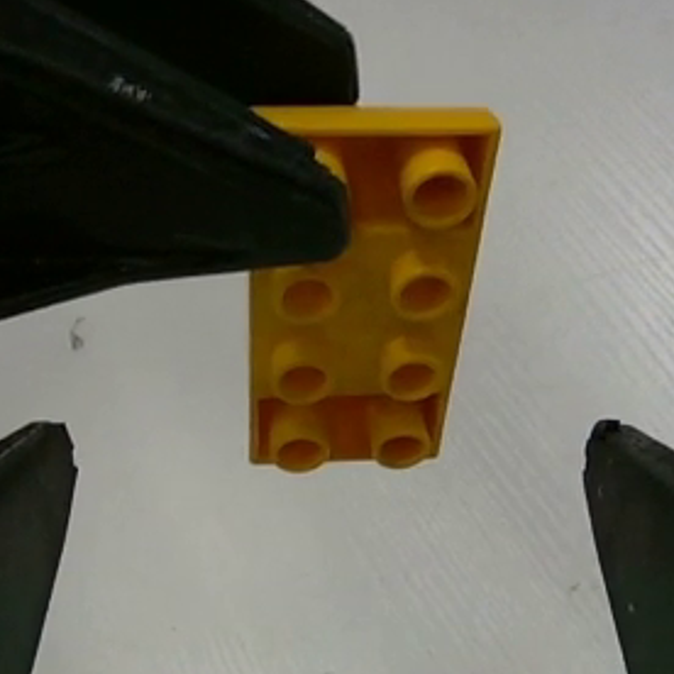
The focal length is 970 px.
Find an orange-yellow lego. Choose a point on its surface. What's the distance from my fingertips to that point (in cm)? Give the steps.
Where the fingertips would meet: at (324, 443), depth ≈ 14.9 cm
Orange-yellow lego: at (357, 335), depth ≈ 13.7 cm
Ahead = object depth − fingertip depth = 13.7 − 14.9 = -1.2 cm
Right of the fingertips ≈ 0.5 cm
Down from the fingertips ≈ -1.7 cm
Total distance = √(ahead² + right² + down²) = √((-1.2)² + 0.5² + (-1.7)²) = 2.1 cm
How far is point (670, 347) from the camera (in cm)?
33.6
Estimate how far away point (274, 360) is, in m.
0.14
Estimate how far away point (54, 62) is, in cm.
9.5
